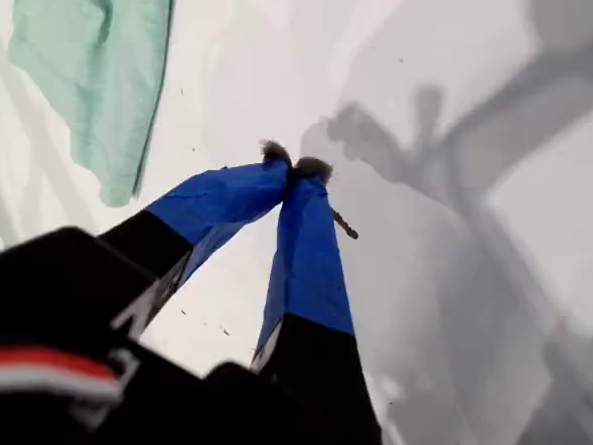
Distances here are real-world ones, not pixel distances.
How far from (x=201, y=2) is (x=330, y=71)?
0.084m

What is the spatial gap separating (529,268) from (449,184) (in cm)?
3.6

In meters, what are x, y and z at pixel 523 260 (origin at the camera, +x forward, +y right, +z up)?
(0.158, 0.071, -0.012)

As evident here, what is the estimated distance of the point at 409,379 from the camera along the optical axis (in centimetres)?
19.8

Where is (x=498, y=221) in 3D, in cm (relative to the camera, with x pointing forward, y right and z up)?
(16.0, 6.5, 0.0)

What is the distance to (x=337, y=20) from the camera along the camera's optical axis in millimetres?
182

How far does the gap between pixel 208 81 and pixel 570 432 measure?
20.3 centimetres

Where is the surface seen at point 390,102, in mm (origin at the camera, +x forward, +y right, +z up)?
(175, 33, 43)

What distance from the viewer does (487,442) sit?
7.10 inches

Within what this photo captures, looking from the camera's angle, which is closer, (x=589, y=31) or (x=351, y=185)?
(x=589, y=31)

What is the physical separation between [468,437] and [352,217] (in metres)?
0.092

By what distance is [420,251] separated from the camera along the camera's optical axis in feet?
0.596

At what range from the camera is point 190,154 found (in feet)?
0.860

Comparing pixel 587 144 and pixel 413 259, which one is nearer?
pixel 587 144

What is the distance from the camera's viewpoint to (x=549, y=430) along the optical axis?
165 mm

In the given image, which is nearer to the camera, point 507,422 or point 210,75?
point 507,422

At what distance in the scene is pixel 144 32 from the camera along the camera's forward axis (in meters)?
0.252

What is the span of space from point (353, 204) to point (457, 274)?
0.048m

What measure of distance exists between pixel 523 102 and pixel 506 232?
40 mm

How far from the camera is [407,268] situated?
0.187 metres

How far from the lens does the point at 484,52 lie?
15.0 cm
